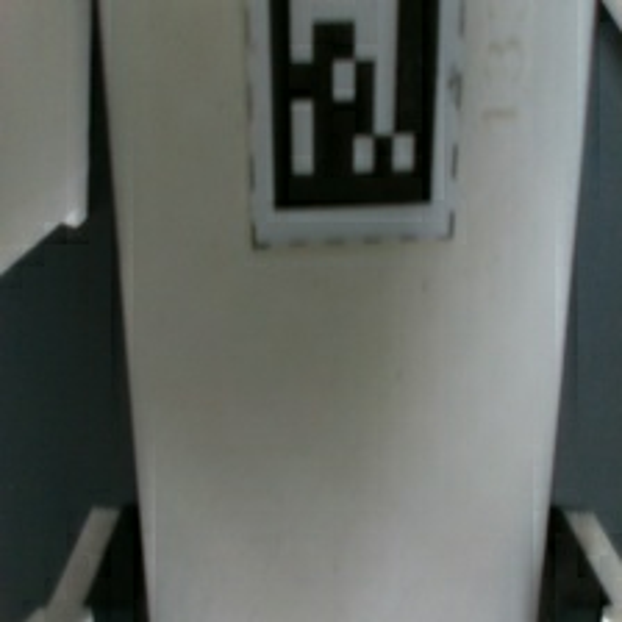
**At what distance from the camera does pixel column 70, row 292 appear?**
roughly 13.5 cm

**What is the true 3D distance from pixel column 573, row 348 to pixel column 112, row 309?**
roughly 14.7 cm

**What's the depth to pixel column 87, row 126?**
roughly 12.5 cm

